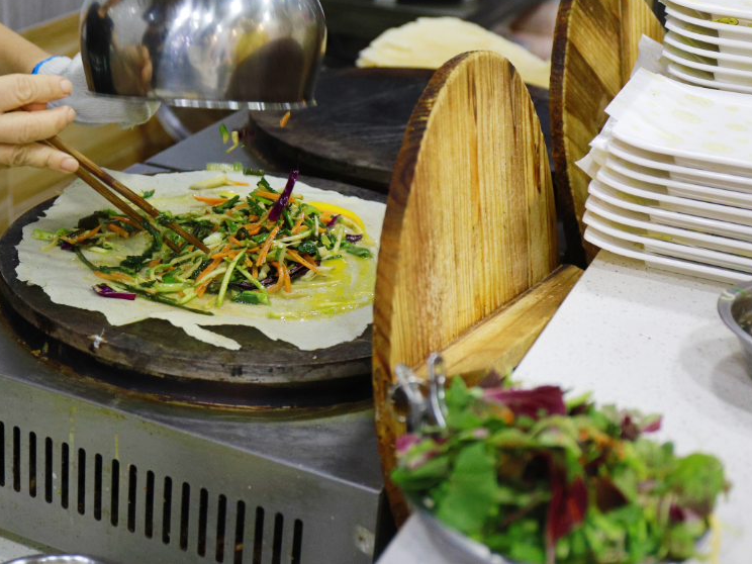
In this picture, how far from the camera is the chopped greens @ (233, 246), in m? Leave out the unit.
1.47
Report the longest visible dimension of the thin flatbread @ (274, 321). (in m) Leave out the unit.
0.33
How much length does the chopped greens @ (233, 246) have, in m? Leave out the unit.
0.31
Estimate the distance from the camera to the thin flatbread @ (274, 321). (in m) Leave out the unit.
1.38
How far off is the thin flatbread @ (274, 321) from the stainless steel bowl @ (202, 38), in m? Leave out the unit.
0.30
